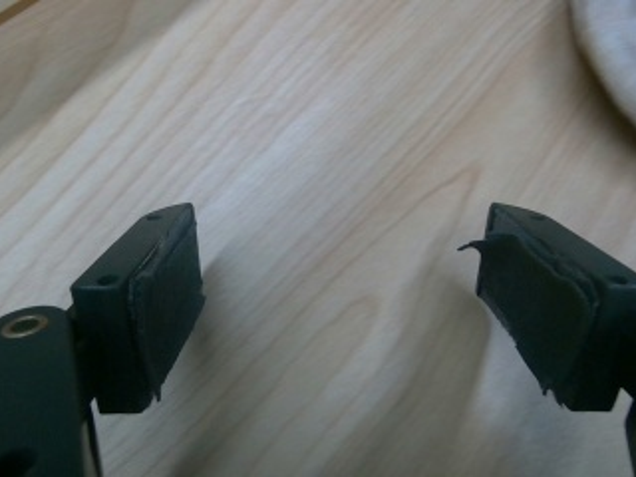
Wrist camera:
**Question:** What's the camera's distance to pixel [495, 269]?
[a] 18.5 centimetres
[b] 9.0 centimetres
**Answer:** b

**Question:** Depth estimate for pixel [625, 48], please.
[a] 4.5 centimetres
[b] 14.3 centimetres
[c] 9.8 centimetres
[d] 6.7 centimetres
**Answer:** b

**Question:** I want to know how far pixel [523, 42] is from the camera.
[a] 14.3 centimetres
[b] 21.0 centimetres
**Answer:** a

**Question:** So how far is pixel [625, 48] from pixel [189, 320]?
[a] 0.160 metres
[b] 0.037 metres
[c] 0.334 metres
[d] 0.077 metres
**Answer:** a

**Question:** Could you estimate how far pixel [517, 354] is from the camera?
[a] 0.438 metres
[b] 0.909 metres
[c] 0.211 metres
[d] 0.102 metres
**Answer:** d

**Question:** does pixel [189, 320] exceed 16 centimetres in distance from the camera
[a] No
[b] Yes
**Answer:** a

